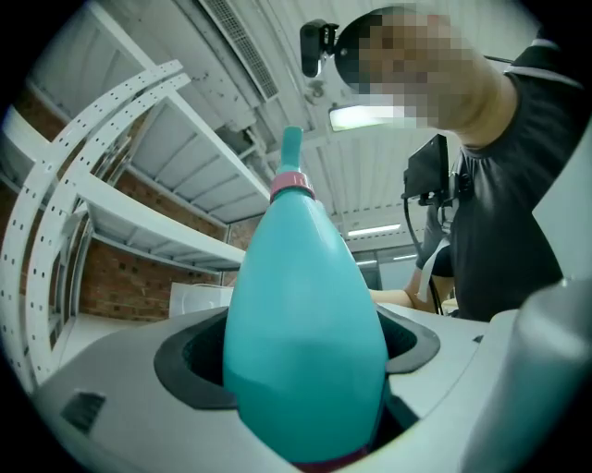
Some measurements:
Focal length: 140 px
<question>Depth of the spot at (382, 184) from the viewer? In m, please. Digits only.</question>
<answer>2.161</answer>
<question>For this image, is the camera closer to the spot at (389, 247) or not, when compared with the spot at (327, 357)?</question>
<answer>nope</answer>
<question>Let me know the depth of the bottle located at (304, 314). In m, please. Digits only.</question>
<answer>0.060</answer>
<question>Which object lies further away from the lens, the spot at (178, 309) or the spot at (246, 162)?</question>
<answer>spot at (246, 162)</answer>
